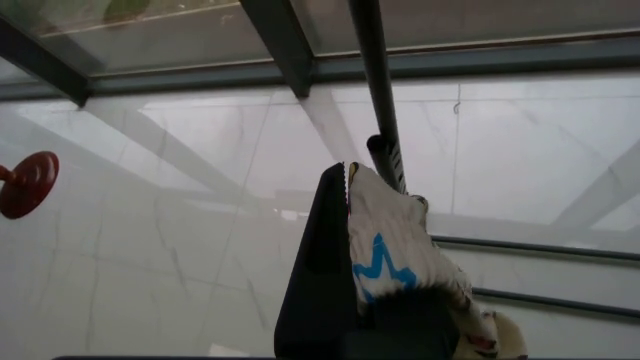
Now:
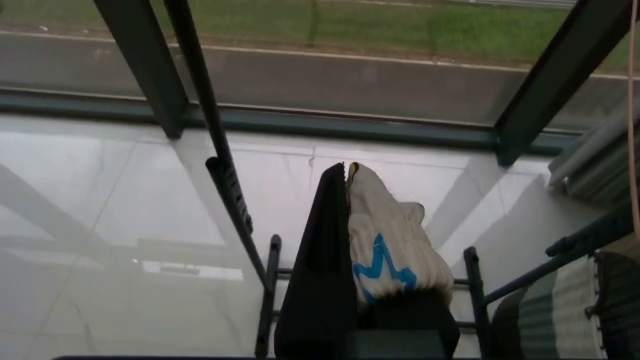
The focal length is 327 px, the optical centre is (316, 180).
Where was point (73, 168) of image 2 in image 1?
[220, 136]
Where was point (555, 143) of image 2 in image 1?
out of view
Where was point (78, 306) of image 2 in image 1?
[240, 262]
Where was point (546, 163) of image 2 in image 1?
out of view
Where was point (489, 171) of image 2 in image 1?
out of view
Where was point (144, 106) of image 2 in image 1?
[272, 67]
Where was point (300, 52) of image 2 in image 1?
out of view
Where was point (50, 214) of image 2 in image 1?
[208, 179]
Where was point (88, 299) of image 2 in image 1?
[246, 256]
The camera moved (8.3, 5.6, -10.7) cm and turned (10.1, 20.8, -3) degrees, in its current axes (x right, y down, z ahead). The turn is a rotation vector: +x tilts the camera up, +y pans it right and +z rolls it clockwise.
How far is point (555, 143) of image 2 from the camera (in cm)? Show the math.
Match in image 1: out of view, so can't triangulate
Depth by eye ≈ 144.8 cm
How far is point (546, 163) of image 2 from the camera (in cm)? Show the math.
Match in image 1: out of view, so can't triangulate
Depth by eye ≈ 146.3 cm
